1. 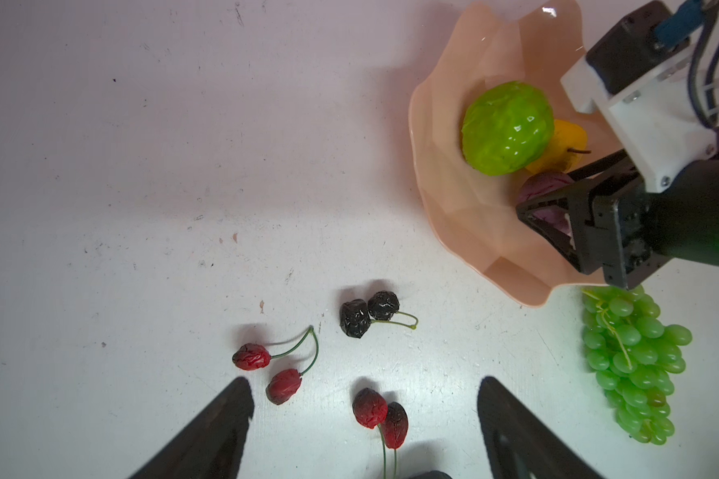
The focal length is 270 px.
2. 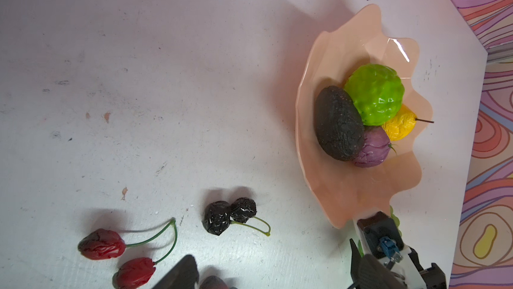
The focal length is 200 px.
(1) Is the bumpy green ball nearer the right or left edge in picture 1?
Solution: right
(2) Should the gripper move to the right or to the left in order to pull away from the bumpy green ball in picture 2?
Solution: left
